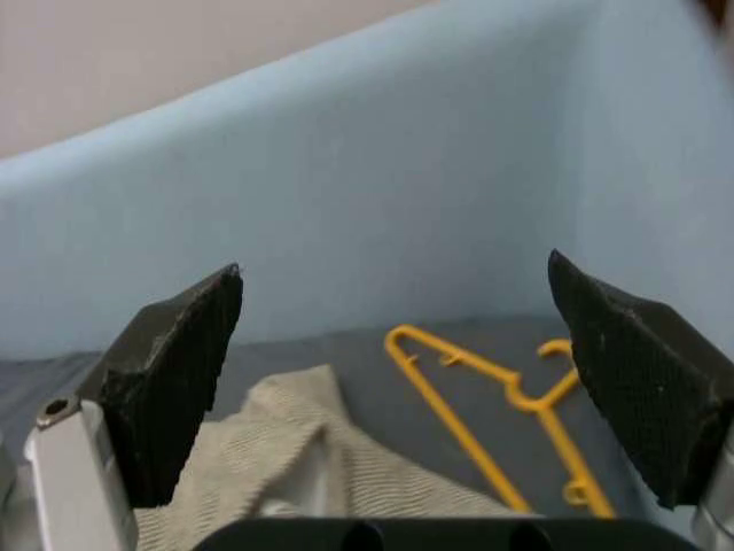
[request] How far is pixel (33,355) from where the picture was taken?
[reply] The camera is 73.3 cm from pixel (33,355).
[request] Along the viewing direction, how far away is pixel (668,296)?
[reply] Its depth is about 29.8 cm.
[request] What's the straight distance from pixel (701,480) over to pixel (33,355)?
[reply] Estimated: 98.8 cm.
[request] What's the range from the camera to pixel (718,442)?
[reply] It's 7.1 cm away.
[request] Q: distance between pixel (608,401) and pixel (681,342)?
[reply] Straight line: 2.2 cm.
